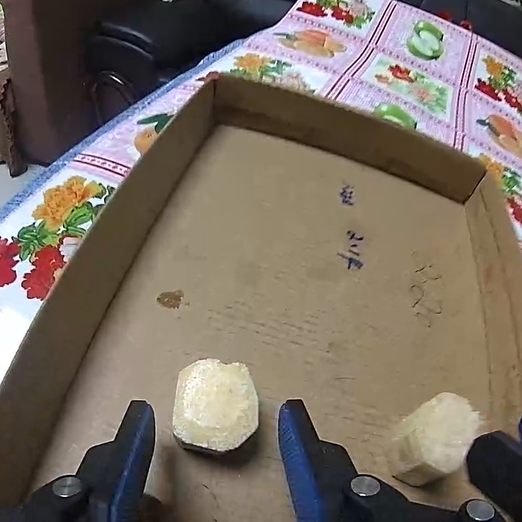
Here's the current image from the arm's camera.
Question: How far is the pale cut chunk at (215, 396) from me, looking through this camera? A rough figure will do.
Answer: Depth: 126 mm.

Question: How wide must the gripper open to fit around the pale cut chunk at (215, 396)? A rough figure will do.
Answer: The pale cut chunk at (215, 396): about 27 mm.

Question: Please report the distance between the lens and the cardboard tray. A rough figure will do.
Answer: Close to 203 mm.

